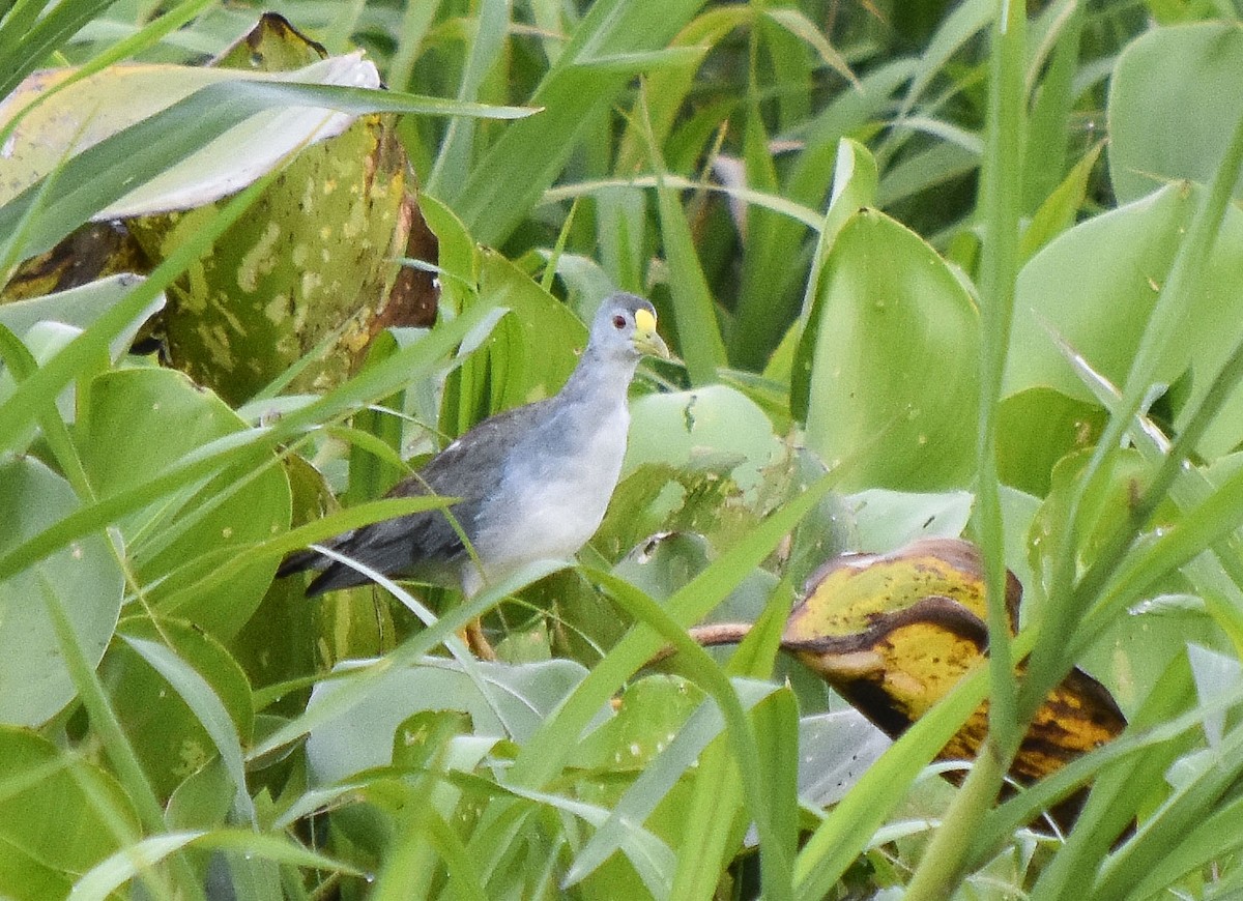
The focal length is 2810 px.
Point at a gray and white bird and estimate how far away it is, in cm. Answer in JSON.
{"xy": [511, 476], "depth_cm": 151.8}
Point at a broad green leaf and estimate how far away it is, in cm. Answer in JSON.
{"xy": [894, 361], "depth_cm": 121.6}
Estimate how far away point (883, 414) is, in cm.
121.5
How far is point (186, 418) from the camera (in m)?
1.052
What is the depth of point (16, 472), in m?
0.998
